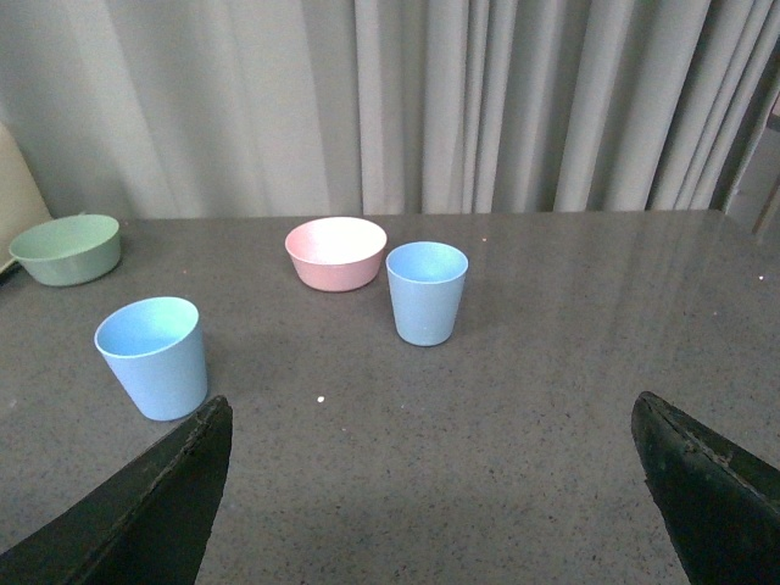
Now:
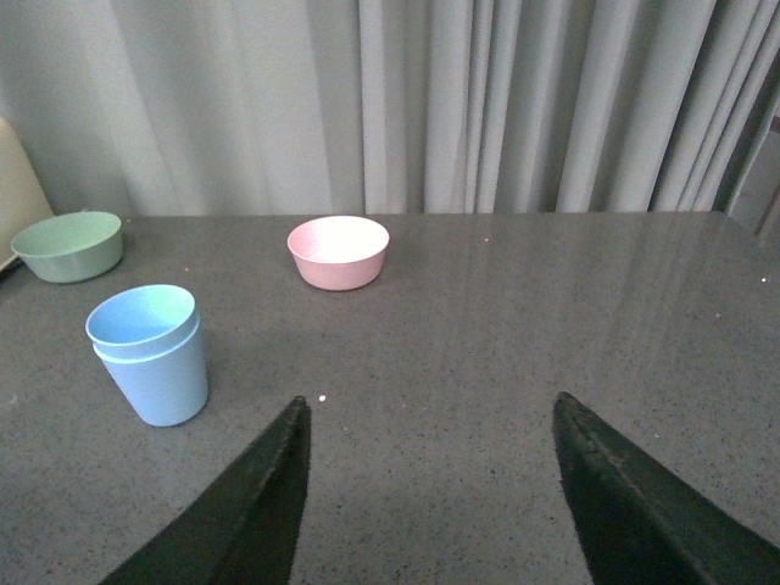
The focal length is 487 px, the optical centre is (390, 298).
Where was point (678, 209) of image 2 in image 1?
[675, 206]
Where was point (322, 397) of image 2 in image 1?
[320, 398]
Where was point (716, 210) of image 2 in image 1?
[713, 208]
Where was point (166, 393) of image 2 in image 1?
[164, 395]
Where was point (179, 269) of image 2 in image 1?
[178, 272]
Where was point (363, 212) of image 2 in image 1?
[361, 213]
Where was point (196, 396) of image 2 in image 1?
[197, 399]
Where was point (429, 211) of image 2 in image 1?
[427, 211]
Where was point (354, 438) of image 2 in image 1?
[352, 438]
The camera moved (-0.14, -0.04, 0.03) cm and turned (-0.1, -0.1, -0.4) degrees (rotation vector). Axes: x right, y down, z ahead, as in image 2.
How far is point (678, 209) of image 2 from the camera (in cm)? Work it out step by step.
Match in image 1: (675, 206)
Lens distortion: small
Without the rotation = (675, 206) rotated by (0.1, 0.1, 0.4) degrees = (677, 207)
Shift in y = 207 − 209 = -2 px, too small to triangulate
Estimated depth ≈ 74.1 cm
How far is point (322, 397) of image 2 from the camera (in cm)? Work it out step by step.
Match in image 1: (320, 398)
Lens distortion: small
Without the rotation = (320, 398) rotated by (0.1, 0.1, 0.4) degrees = (320, 397)
Shift in x = 320 − 322 = -2 px, too small to triangulate
Estimated depth ≈ 41.6 cm
